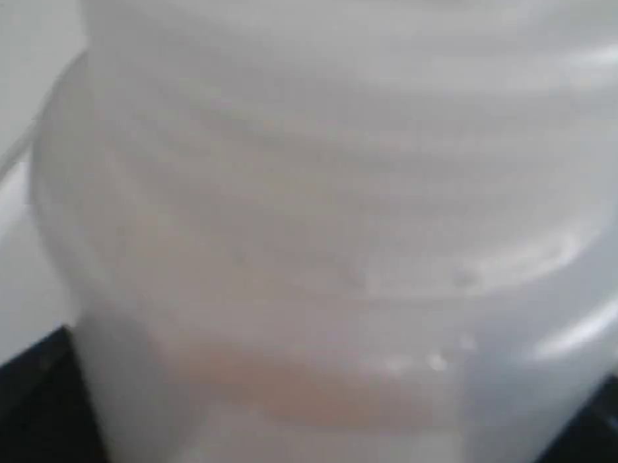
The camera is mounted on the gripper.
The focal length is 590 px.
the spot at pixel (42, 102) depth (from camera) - 0.394 meters.
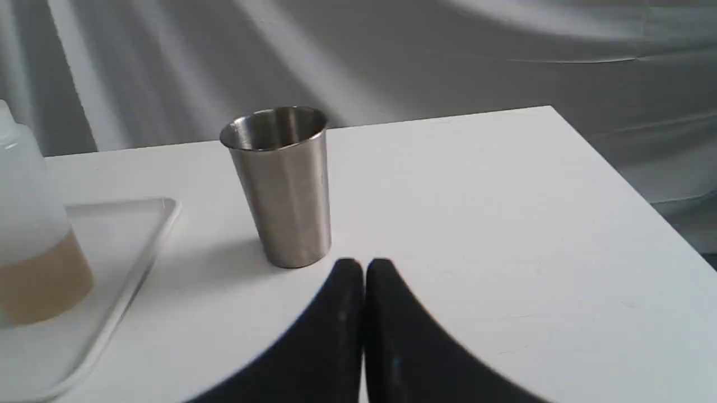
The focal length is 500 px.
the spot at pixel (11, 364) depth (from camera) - 0.354 meters.
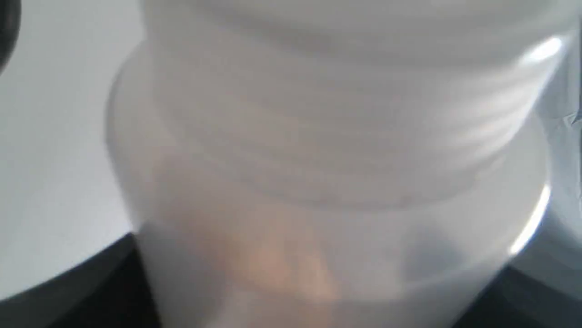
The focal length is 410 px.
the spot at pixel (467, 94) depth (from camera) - 0.317 meters.
